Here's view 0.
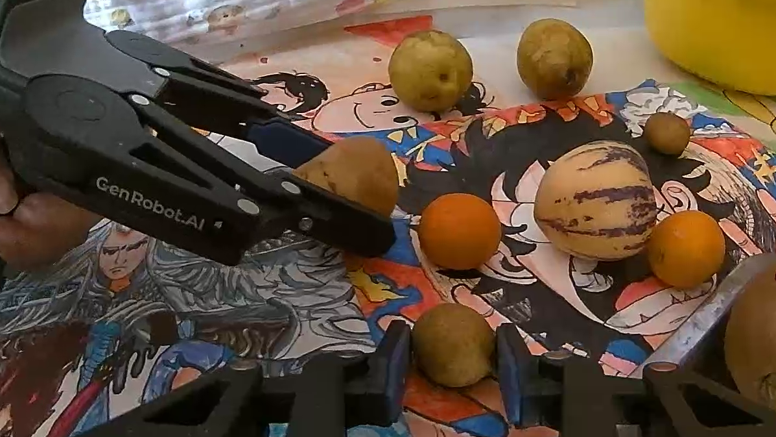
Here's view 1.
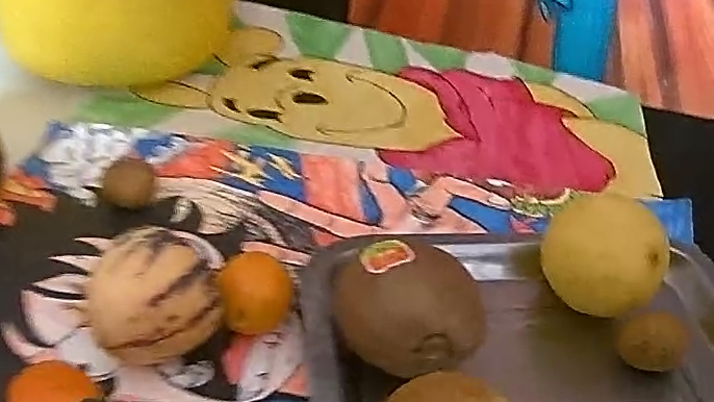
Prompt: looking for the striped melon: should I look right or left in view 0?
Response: right

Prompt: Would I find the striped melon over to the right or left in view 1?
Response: left

